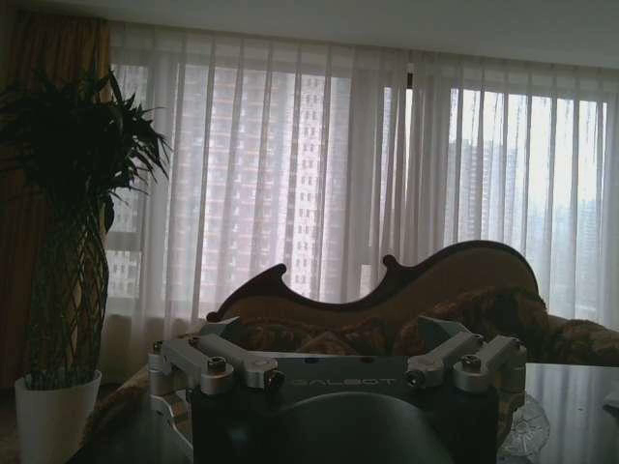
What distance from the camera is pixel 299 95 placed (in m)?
2.48

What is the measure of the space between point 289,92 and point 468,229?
4.909ft

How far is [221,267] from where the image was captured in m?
2.42

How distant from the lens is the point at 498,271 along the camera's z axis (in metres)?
1.89

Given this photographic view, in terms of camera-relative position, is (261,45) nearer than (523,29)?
No

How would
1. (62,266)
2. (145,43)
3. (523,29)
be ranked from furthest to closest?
(145,43) > (523,29) > (62,266)

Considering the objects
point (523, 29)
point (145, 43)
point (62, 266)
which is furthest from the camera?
point (145, 43)

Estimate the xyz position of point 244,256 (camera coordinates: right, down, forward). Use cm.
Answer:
(-42.6, 13.3, 243.0)

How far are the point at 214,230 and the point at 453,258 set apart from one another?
1426 mm

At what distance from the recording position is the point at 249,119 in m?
2.45

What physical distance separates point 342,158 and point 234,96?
80.1cm

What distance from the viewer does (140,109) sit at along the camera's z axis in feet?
6.35

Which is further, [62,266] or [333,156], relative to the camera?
[333,156]

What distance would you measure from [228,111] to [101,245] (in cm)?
118.1

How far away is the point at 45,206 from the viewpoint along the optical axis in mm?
2175

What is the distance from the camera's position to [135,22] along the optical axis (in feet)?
7.43

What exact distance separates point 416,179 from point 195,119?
1.48 m

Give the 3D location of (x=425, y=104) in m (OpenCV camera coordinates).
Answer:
(0.768, -0.884, 2.572)

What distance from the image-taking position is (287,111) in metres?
2.47

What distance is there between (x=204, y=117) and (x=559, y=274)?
2.58m

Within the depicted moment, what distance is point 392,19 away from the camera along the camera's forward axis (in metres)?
2.05

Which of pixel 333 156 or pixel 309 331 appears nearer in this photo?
pixel 309 331

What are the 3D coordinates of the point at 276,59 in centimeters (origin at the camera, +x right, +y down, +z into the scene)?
(-22.8, -114.5, 247.2)
